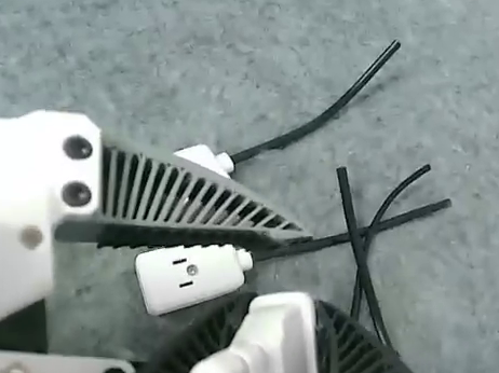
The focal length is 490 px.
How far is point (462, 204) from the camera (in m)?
0.312
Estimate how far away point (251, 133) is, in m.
0.291
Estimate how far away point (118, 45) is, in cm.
28.8
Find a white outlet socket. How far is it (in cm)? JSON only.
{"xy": [186, 279], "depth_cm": 23.8}
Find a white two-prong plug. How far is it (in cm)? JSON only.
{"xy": [272, 349], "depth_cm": 9.4}
